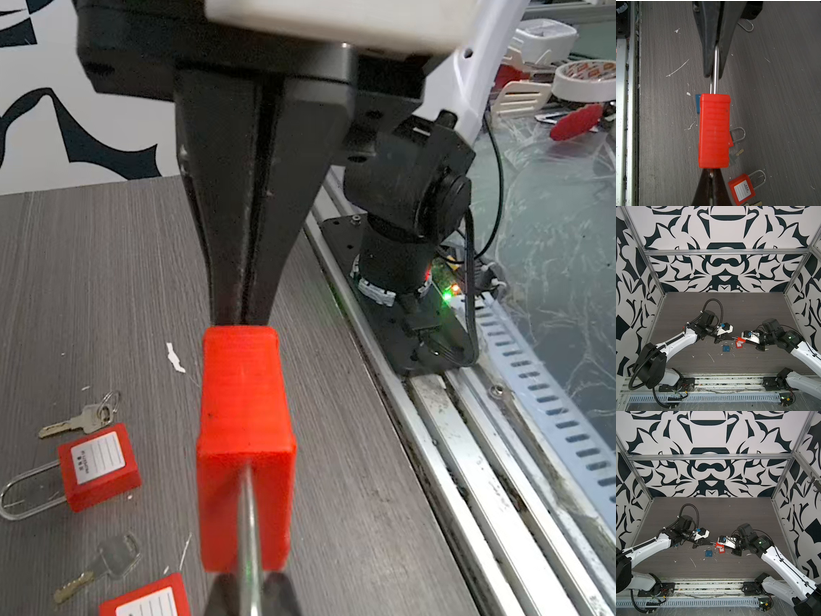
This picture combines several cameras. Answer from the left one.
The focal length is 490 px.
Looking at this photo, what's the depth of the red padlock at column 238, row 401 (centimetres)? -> The depth is 10.5 centimetres.
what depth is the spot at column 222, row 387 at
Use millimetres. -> Roughly 109 millimetres from the viewpoint.
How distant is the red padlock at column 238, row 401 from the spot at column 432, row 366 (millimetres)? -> About 311 millimetres, straight-line.
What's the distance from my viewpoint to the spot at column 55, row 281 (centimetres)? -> 44.1 centimetres or so.
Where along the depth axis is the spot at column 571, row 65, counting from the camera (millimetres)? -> About 770 millimetres.
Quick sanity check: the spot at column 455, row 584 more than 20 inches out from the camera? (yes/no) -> No.
